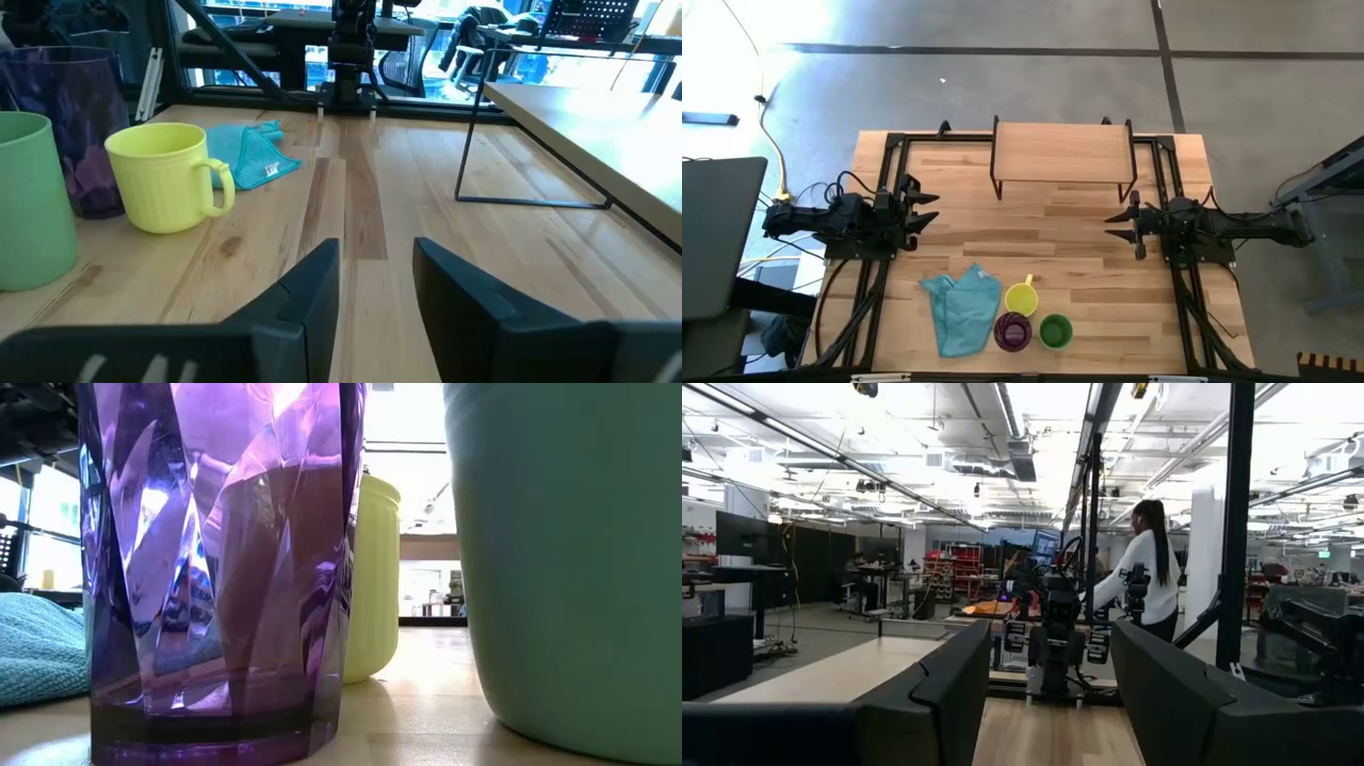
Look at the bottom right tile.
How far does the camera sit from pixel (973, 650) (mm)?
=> 81 mm
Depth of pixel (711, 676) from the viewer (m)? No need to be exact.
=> 2.61 m
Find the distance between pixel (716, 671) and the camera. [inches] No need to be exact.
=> 104 in
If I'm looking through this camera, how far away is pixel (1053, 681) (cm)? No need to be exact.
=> 76 cm
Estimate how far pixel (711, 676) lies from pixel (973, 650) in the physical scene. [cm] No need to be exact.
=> 355 cm
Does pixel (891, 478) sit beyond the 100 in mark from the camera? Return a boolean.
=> true
